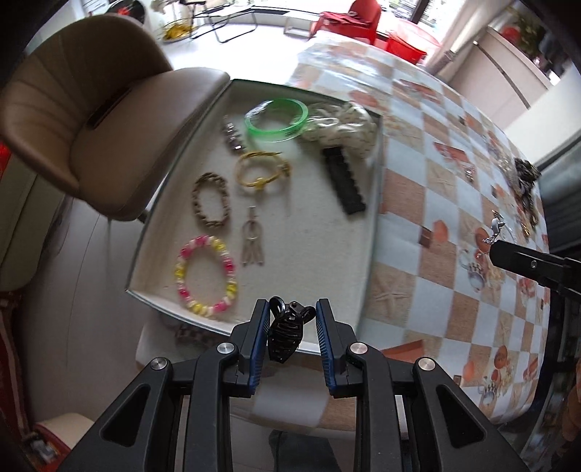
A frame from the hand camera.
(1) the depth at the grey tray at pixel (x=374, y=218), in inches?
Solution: ~8.2 in
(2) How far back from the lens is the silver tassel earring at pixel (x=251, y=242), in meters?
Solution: ~0.213 m
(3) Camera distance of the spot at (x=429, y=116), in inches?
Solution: ~12.4 in
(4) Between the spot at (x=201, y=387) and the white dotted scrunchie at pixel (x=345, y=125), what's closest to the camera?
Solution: the spot at (x=201, y=387)
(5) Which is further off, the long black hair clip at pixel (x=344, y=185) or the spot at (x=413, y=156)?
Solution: the spot at (x=413, y=156)
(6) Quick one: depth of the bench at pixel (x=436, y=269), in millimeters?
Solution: ~236 mm
